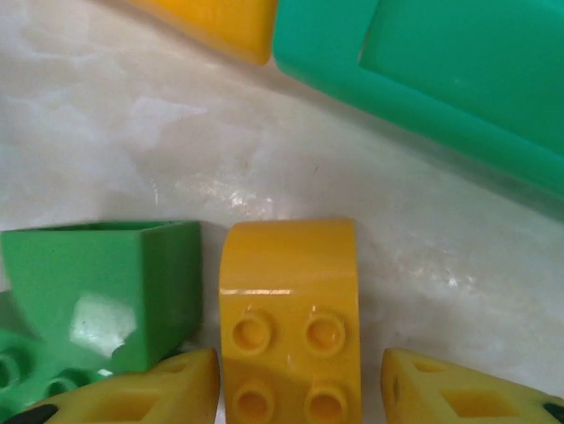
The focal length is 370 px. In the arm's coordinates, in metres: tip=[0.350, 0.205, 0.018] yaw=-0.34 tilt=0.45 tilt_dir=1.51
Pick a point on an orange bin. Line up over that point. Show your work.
Orange bin: at (224, 23)
Spot straight below the gripper: (300, 366)
Gap right in the image ≈ -0.010 m
Gap up in the image ≈ 0.073 m
Image right, in the arm's axes = (cos(yaw), sin(yaw)) = (cos(-0.34), sin(-0.34)) = (0.943, -0.333)
Image up, in the arm's axes = (-sin(yaw), cos(yaw)) = (0.333, 0.943)
Move = gap right * image right + gap up * image up = -0.010 * (0.943, -0.333) + 0.073 * (0.333, 0.943) = (0.015, 0.072) m
New position = tip + move = (0.350, 0.205) + (0.015, 0.072) = (0.365, 0.277) m
Distance to move = sqrt(0.015^2 + 0.072^2) = 0.074 m
Already lined up (within 0.02 m)? 0.074 >= 0.02, so no
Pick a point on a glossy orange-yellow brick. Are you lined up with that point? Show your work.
Glossy orange-yellow brick: at (289, 327)
Spot straight below the gripper: (300, 366)
Gap right in the image ≈ -0.001 m
Gap up in the image ≈ 0.014 m
Image right, in the arm's axes = (cos(yaw), sin(yaw)) = (cos(-0.34), sin(-0.34)) = (0.943, -0.333)
Image up, in the arm's axes = (-sin(yaw), cos(yaw)) = (0.333, 0.943)
Move = gap right * image right + gap up * image up = -0.001 * (0.943, -0.333) + 0.014 * (0.333, 0.943) = (0.004, 0.014) m
New position = tip + move = (0.350, 0.205) + (0.004, 0.014) = (0.354, 0.219) m
Distance to move = sqrt(0.004^2 + 0.014^2) = 0.015 m
Lined up (within 0.02 m)? 0.015 < 0.02, so yes
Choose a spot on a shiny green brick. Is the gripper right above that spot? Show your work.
Shiny green brick: at (103, 289)
Spot straight below the gripper: (300, 366)
Gap right in the image ≈ -0.038 m
Gap up in the image ≈ 0.023 m
Image right, in the arm's axes = (cos(yaw), sin(yaw)) = (cos(-0.34), sin(-0.34)) = (0.943, -0.333)
Image up, in the arm's axes = (-sin(yaw), cos(yaw)) = (0.333, 0.943)
Move = gap right * image right + gap up * image up = -0.038 * (0.943, -0.333) + 0.023 * (0.333, 0.943) = (-0.028, 0.034) m
New position = tip + move = (0.350, 0.205) + (-0.028, 0.034) = (0.322, 0.239) m
Distance to move = sqrt((-0.028)^2 + 0.034^2) = 0.044 m
Lined up (within 0.02 m)? 0.044 >= 0.02, so no
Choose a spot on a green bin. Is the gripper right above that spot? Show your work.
Green bin: at (447, 84)
Spot straight below the gripper: (300, 366)
Gap right in the image ≈ 0.028 m
Gap up in the image ≈ 0.059 m
Image right, in the arm's axes = (cos(yaw), sin(yaw)) = (cos(-0.34), sin(-0.34)) = (0.943, -0.333)
Image up, in the arm's axes = (-sin(yaw), cos(yaw)) = (0.333, 0.943)
Move = gap right * image right + gap up * image up = 0.028 * (0.943, -0.333) + 0.059 * (0.333, 0.943) = (0.046, 0.046) m
New position = tip + move = (0.350, 0.205) + (0.046, 0.046) = (0.396, 0.251) m
Distance to move = sqrt(0.046^2 + 0.046^2) = 0.065 m
Lined up (within 0.02 m)? 0.065 >= 0.02, so no
